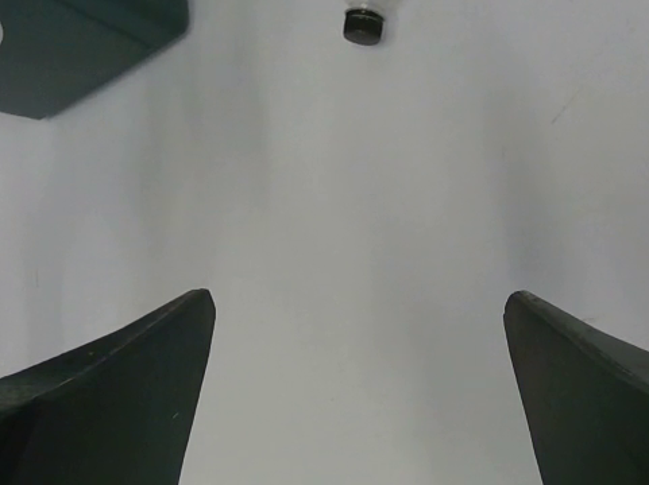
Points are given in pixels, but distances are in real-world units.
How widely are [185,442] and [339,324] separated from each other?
0.30 metres

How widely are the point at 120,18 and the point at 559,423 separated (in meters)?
0.52

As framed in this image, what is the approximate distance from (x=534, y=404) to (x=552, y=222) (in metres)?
0.25

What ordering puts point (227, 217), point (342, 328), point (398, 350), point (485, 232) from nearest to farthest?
point (485, 232)
point (398, 350)
point (342, 328)
point (227, 217)

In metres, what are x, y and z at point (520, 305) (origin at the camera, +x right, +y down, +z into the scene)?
(0.051, 0.016, 0.135)

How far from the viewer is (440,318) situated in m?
0.38

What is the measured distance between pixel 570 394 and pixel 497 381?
0.27 meters

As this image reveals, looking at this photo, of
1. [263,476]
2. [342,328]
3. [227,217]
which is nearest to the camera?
[342,328]

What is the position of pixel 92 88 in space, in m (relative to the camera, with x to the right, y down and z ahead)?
(-0.258, -0.172, 0.603)

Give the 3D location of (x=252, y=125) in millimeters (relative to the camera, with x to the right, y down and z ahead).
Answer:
(-65, -107, 488)

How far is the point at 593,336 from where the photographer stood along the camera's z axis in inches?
4.01

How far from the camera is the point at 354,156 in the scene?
428mm

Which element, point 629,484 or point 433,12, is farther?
point 433,12

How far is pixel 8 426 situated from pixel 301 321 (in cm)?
37.8

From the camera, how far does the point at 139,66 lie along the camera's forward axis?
22.87 inches

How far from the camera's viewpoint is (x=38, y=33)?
487 millimetres

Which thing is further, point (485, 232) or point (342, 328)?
point (342, 328)

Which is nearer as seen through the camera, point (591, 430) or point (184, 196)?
point (591, 430)

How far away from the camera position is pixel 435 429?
1.223 ft

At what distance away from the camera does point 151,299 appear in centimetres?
54.1

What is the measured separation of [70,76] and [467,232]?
0.45m

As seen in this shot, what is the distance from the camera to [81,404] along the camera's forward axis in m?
0.08

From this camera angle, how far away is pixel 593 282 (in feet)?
1.06
